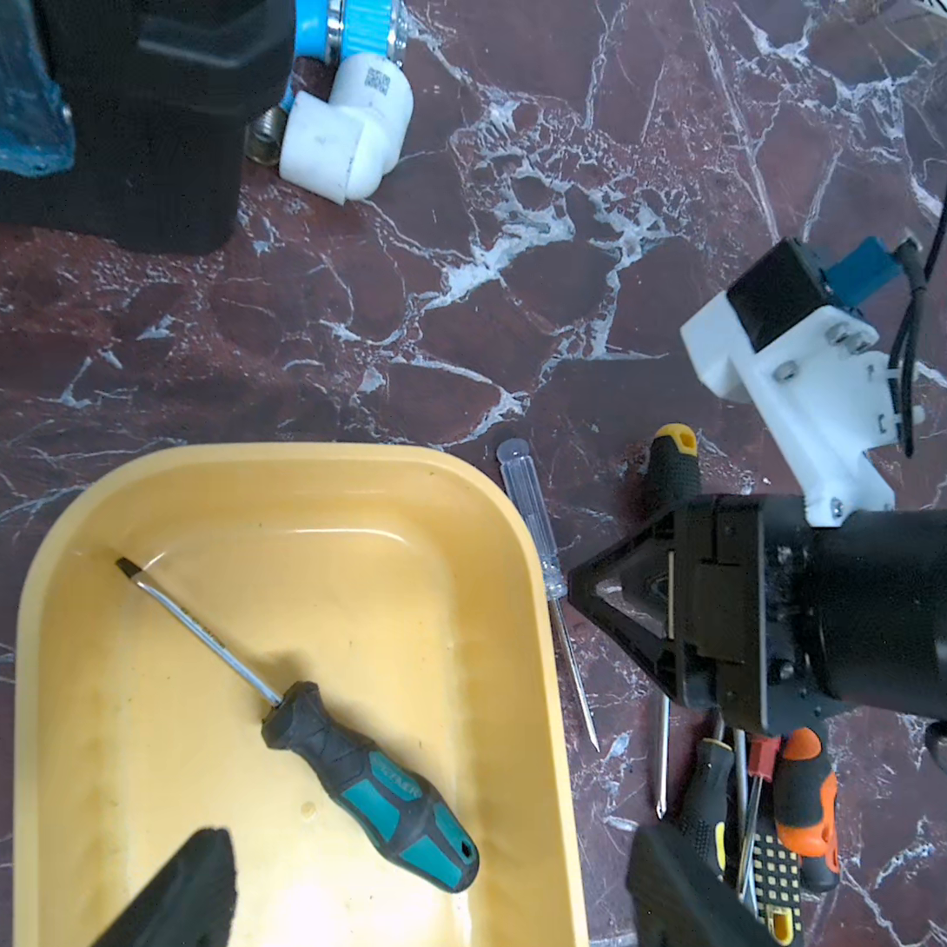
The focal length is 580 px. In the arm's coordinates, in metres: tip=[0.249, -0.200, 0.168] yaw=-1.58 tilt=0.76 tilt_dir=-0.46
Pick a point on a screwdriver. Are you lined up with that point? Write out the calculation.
Screwdriver: pixel (400, 809)
Where the gripper would land if it went straight down: (294, 739)
Offset right in the image ≈ 0.038 m
Offset up in the image ≈ -0.025 m
Image right, in the arm's axes = (cos(yaw), sin(yaw)) = (cos(-1.58), sin(-1.58)) = (-0.009, -1.000)
Image up, in the arm's axes = (-sin(yaw), cos(yaw)) = (1.000, -0.009)
Move = offset right · image right + offset up · image up = 0.038 · (-0.009, -1.000) + (-0.025) · (1.000, -0.009) = (-0.025, -0.038) m
New position = tip + move = (0.249, -0.200) + (-0.025, -0.038) = (0.224, -0.238) m
Length of the move = √((-0.025)² + (-0.038)²) = 0.045 m
Lined up (within 0.02 m)? 0.045 ≥ 0.02, so no
